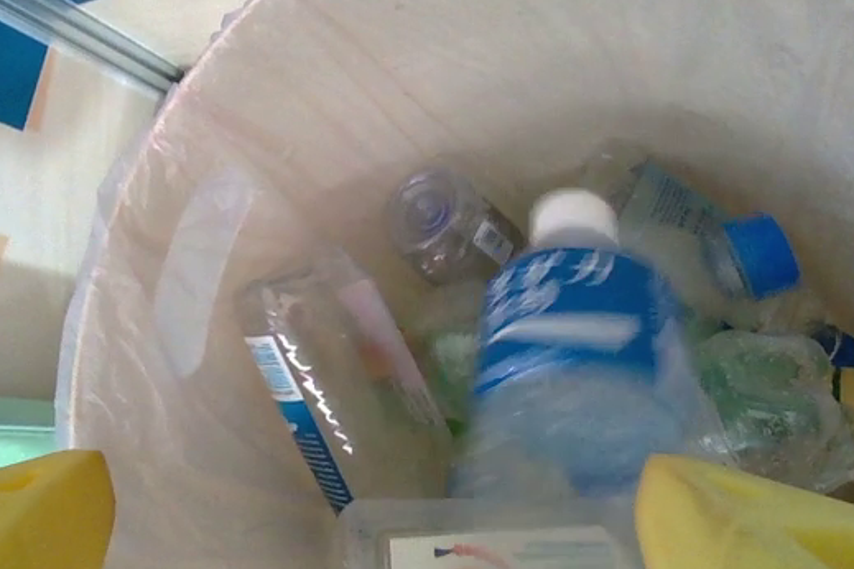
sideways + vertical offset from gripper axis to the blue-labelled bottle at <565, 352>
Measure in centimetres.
5.8 to the right; 4.1 down
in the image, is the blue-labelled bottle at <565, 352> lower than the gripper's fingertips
no
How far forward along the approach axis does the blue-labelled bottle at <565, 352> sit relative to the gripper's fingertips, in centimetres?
9.1
